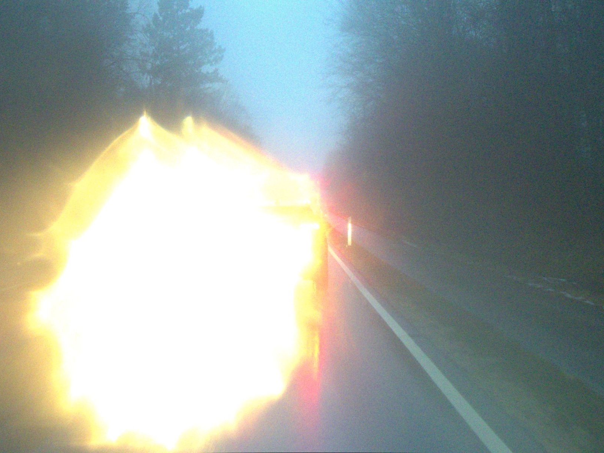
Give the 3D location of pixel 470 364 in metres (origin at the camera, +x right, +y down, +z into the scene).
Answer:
(1.65, 1.34, 12.70)

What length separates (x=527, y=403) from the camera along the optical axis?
33.6ft

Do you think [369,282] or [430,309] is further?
[369,282]

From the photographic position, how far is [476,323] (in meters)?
17.1

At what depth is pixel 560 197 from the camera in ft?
134

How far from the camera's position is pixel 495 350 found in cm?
1361

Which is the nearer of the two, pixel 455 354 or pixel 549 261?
pixel 455 354

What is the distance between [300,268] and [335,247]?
26.1 inches

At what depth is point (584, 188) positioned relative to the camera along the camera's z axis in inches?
1609

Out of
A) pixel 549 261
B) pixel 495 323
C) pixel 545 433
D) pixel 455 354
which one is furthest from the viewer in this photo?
pixel 549 261

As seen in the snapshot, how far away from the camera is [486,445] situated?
862 cm

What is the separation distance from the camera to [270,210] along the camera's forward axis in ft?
68.6

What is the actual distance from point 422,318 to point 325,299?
375 cm

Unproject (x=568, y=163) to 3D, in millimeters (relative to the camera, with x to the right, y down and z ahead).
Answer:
(8457, -1982, 41023)

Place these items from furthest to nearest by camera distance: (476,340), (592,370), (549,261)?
(549,261), (476,340), (592,370)

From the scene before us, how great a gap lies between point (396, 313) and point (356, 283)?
3.36m

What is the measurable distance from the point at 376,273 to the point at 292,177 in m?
2.07

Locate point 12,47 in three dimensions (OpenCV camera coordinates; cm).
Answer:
(-1221, -750, 5462)

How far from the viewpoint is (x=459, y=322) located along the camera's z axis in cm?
1686

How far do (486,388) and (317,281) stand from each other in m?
10.2

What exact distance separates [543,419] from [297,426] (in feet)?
38.0

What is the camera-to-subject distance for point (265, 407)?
20790mm

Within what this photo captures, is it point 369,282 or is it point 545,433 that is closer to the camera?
point 545,433
